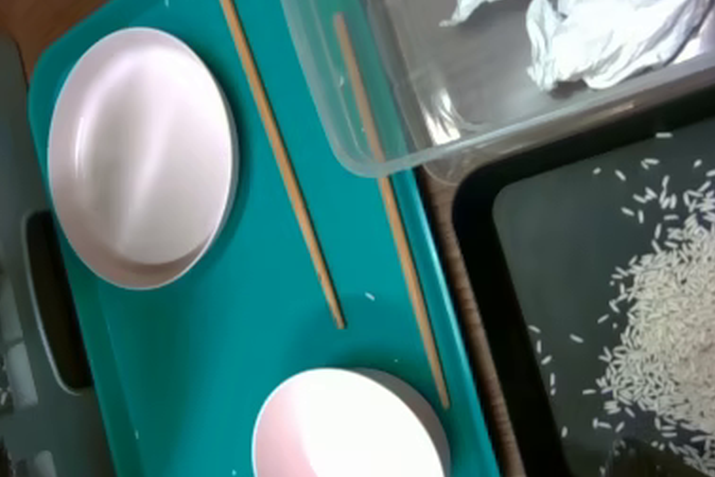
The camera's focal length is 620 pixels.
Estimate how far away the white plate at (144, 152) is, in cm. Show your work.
Real size ≈ 18.4 cm
Edge pixels: (143, 29), (143, 288)
Size in the image = 288 − 29 = 259 px
Depth = focal length × real size ÷ size in the image = 620 × 18.4 ÷ 259 = 44.0 cm
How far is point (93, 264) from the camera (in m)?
0.47
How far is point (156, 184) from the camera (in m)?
0.45
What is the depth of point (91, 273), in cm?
50.0
